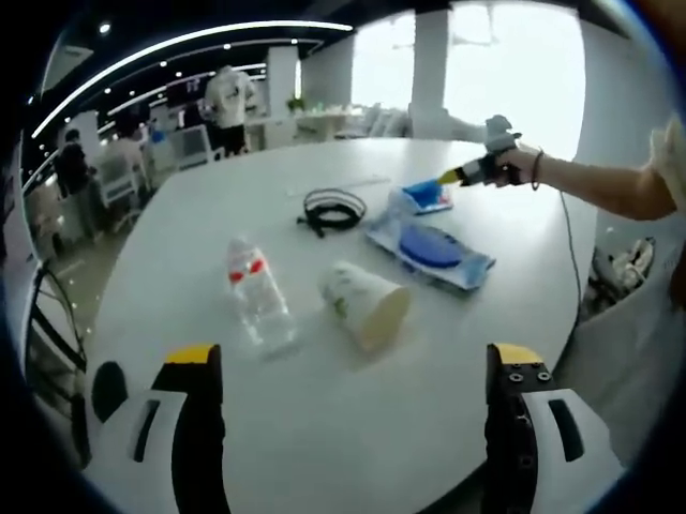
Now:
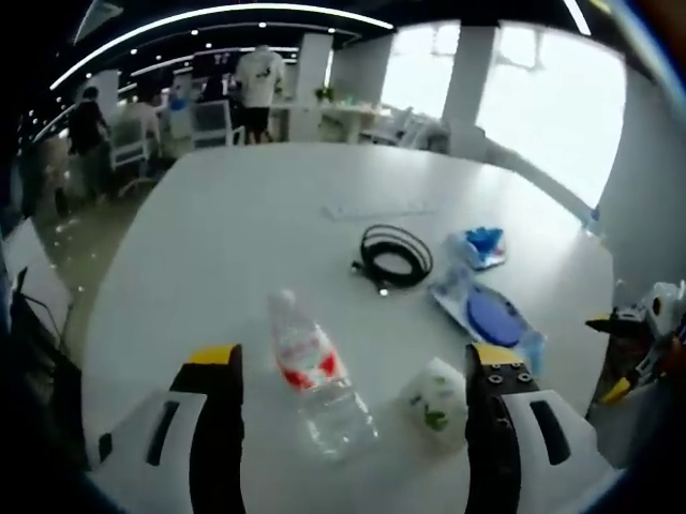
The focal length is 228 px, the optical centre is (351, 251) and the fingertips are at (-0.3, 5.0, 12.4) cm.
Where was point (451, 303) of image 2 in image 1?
[383, 237]
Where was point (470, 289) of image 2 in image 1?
[404, 227]
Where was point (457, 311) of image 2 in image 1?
[388, 242]
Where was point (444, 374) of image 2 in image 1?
[345, 268]
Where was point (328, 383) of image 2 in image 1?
[256, 279]
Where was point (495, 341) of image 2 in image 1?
[427, 260]
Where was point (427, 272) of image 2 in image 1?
[361, 217]
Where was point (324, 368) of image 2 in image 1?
[253, 268]
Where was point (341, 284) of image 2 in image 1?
[289, 236]
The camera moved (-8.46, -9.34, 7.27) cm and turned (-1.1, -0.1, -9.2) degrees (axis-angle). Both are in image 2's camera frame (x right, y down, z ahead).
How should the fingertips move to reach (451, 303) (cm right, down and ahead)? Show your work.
Same point in image 1: (383, 237)
Lens distortion: too large to triangulate
Depth by eye ≈ 29.0 cm
Right of the camera ≈ 13.9 cm
Down from the camera ≈ 7.2 cm
From the fingertips = (right, down, depth) − fingertips = (13.9, 7.2, 29.0) − (-0.3, 5.0, 12.4) = (14.2, 2.2, 16.6) cm
Between the fingers? no
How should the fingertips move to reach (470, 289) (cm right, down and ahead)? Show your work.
Same point in image 1: (404, 227)
Lens distortion: too large to triangulate
Depth by eye ≈ 31.5 cm
Right of the camera ≈ 18.3 cm
Down from the camera ≈ 5.9 cm
From the fingertips = (right, down, depth) − fingertips = (18.3, 5.9, 31.5) − (-0.3, 5.0, 12.4) = (18.6, 0.9, 19.1) cm
Between the fingers? no
